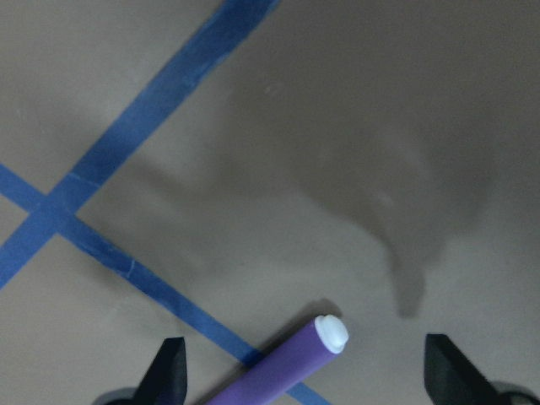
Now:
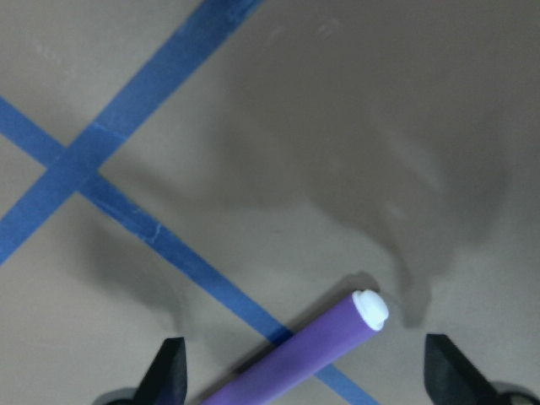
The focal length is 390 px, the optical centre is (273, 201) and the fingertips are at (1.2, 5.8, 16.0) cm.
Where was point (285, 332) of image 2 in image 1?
[257, 353]
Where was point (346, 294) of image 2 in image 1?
[310, 318]
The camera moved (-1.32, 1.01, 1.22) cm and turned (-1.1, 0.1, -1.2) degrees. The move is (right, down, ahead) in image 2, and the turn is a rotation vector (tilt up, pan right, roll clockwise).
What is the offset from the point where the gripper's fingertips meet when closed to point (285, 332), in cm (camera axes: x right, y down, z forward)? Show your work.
Match in image 1: (257, 353)
Lens distortion: small
Without the rotation = (257, 353) rotated by (1.1, -0.1, 1.2) degrees = (253, 344)
Disparity in x = 253 - 285 = -32 px
Pixels from centre = 253 - 273 = -20 px
Depth = (focal length * move right - pixels from centre * move ahead) / disparity = (390 * (-1.32) - (-20) * 1.22) / (-32) = (-514.8 - (-24.4)) / (-32) = -490.4 / (-32) = 15.3 cm
Right of the camera = (x - centre x) * depth / focal length = (285 - 273) * 15.3 / 390 = 0.5 cm
Down from the camera = (y - centre y) * depth / focal length = (332 - 201) * 15.3 / 390 = 5.1 cm
From the fingertips = (right, down, depth) - fingertips = (0.5, 5.1, 15.3) - (1.2, 5.8, 16.0) = (-0.7, -0.7, -0.7) cm
Between the fingers? yes
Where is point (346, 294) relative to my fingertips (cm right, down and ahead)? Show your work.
Match in image 1: (310, 318)
Lens distortion: small
Without the rotation = (310, 318) rotated by (1.1, -0.1, 1.2) degrees = (307, 311)
Disparity in x = 307 - 346 = -39 px
Pixels from centre = 307 - 273 = 34 px
Depth = (focal length * move right - pixels from centre * move ahead) / disparity = (390 * (-1.32) - 34 * 1.22) / (-39) = (-514.8 - 41.48) / (-39) = -556.28 / (-39) = 14.3 cm
Right of the camera = (x - centre x) * depth / focal length = (346 - 273) * 14.3 / 390 = 2.7 cm
Down from the camera = (y - centre y) * depth / focal length = (294 - 201) * 14.3 / 390 = 3.4 cm
From the fingertips = (right, down, depth) - fingertips = (2.7, 3.4, 14.3) - (1.2, 5.8, 16.0) = (1.5, -2.4, -1.7) cm
Between the fingers? no
